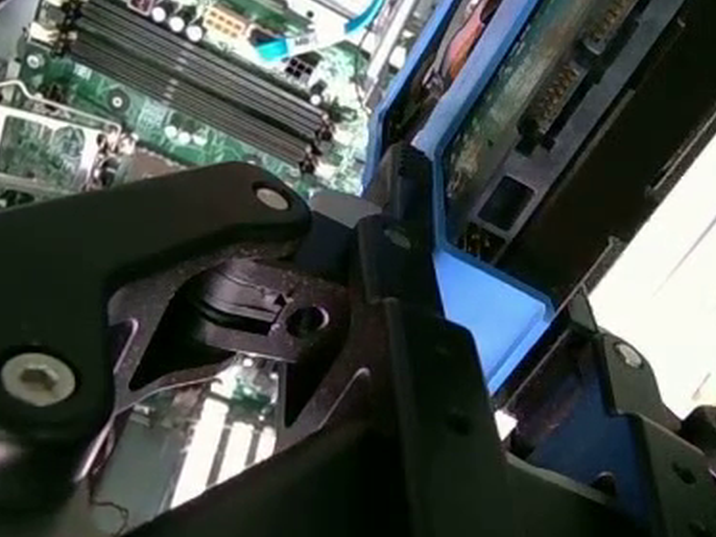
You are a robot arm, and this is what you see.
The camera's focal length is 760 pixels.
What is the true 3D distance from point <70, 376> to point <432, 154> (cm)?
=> 10.2 centimetres
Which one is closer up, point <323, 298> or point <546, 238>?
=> point <323, 298>
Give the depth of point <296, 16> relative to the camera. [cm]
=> 38.7 centimetres
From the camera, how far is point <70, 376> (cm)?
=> 7.1 centimetres
